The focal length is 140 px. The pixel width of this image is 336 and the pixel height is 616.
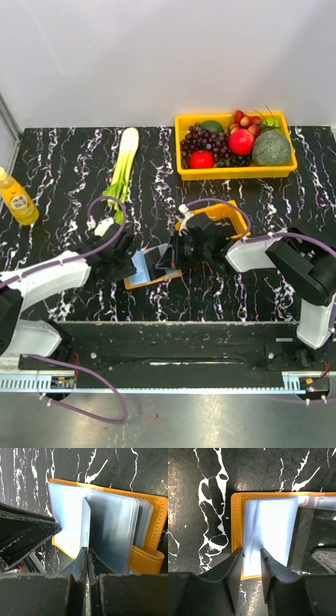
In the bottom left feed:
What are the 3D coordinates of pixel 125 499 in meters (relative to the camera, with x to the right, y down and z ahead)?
(0.033, -0.025, 0.107)

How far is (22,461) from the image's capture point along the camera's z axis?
27.3 cm

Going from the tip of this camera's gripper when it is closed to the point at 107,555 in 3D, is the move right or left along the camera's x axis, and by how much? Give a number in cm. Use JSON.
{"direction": "right", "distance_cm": 1.9}

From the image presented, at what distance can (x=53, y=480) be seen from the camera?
0.643 ft

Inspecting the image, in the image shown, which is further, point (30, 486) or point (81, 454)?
point (30, 486)

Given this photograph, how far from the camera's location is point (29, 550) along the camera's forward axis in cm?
17.6

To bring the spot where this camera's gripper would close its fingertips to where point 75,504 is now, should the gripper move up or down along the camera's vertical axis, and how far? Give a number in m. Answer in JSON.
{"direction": "up", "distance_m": 0.053}

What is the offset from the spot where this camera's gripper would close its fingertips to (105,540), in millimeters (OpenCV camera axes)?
(16, -13, -16)

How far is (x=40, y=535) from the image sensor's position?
0.592ft

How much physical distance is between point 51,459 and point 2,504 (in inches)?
3.58

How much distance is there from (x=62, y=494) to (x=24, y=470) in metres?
0.151

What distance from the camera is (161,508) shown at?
0.096m

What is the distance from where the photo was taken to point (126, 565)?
120 mm

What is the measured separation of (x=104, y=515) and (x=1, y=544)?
4.74 inches

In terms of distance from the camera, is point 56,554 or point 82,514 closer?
point 82,514

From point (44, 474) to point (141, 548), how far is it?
18.3 centimetres

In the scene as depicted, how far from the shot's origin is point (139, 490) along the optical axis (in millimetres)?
110

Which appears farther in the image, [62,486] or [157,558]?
[62,486]

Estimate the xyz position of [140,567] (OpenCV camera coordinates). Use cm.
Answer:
(4.7, 2.9, 11.2)

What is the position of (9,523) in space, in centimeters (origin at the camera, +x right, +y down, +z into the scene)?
(-8.4, -1.0, 15.7)

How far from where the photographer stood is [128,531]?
11.1cm

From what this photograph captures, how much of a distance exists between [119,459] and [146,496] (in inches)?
1.67

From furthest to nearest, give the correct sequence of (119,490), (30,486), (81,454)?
1. (30,486)
2. (81,454)
3. (119,490)

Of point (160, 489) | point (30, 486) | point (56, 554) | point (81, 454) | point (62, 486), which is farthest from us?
point (30, 486)

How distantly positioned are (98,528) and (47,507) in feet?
0.411

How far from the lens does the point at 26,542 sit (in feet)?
0.569

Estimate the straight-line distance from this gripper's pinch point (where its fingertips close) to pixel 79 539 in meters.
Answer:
0.031
